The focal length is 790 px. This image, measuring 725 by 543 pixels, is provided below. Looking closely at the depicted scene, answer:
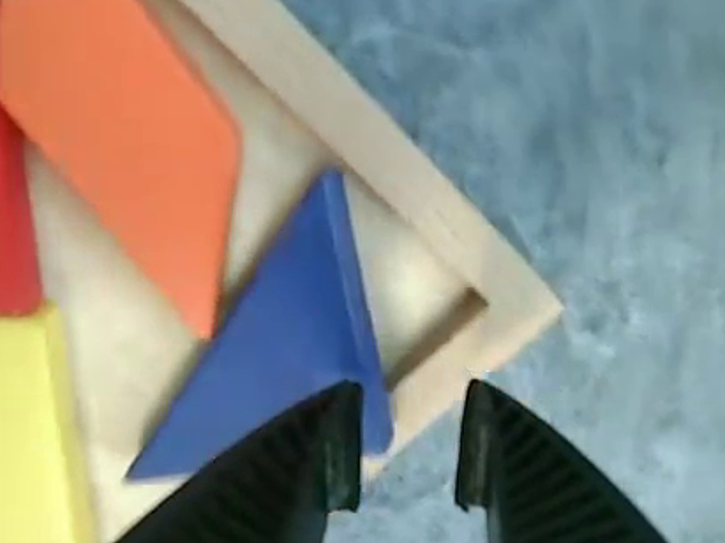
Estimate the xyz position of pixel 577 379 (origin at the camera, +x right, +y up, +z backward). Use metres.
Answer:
(0.040, -0.020, -0.147)

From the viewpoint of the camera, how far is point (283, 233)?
0.433 feet

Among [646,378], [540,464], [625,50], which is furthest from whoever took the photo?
[646,378]

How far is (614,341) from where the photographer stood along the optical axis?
0.145m

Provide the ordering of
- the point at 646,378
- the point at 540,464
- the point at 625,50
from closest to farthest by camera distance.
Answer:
the point at 540,464
the point at 625,50
the point at 646,378

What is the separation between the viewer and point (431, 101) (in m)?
0.128

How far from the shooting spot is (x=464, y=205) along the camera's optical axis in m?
0.129

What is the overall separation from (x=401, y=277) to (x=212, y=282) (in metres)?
0.032

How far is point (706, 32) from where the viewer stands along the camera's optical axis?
4.94 inches

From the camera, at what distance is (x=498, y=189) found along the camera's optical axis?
0.439ft

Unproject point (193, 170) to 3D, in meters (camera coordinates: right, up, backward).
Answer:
(-0.026, 0.016, -0.123)

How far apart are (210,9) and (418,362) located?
0.216ft

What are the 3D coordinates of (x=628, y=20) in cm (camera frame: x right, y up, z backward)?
(4.3, 4.0, -12.5)

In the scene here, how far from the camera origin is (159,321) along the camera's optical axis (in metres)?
0.141

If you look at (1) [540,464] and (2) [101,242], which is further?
(2) [101,242]

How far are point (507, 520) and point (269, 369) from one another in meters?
0.059

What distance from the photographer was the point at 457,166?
5.20 inches

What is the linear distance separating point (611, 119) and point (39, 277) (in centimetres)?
9.8

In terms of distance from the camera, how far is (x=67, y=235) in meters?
0.135

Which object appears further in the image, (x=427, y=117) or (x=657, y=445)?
(x=657, y=445)

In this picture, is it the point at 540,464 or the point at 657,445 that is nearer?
the point at 540,464

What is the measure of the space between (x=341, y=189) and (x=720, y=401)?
0.084 metres
